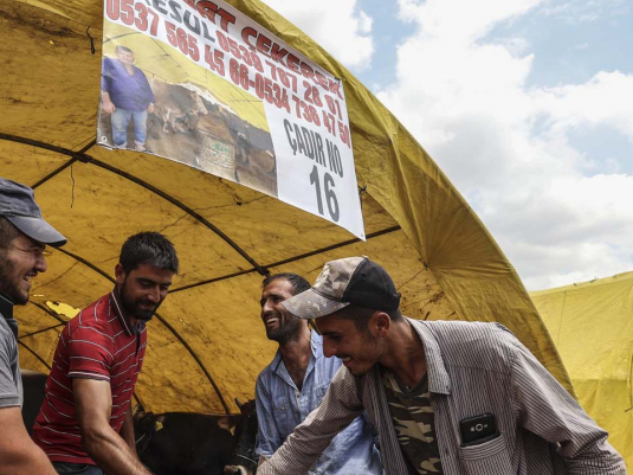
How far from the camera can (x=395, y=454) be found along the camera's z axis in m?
2.36

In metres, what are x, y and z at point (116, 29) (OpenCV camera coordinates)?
(-0.80, -0.83, 2.59)

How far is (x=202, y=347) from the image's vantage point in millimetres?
6054

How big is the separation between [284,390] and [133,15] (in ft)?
6.33

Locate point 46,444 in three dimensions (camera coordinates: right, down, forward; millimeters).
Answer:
(-1218, 939, 2794)

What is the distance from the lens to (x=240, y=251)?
15.8ft

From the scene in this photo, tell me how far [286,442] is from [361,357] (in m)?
0.66

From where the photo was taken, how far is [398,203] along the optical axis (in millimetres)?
4217

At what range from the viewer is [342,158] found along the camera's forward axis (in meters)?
3.75

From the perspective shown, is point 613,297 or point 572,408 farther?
point 613,297

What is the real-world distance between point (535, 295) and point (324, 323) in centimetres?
924

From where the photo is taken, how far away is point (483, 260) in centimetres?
460

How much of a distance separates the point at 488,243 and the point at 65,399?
2907 millimetres

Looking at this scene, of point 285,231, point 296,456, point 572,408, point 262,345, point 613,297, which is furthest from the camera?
point 613,297

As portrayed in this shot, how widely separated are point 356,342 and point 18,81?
83.4 inches

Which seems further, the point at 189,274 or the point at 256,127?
the point at 189,274

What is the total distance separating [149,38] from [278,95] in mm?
878

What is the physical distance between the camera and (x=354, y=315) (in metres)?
2.17

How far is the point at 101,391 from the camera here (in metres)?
2.61

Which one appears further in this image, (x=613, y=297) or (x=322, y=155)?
(x=613, y=297)

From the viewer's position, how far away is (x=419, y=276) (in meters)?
4.62

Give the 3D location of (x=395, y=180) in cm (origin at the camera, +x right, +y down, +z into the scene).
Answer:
(47, -34, 418)

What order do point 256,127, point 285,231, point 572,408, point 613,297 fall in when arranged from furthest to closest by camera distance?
1. point 613,297
2. point 285,231
3. point 256,127
4. point 572,408
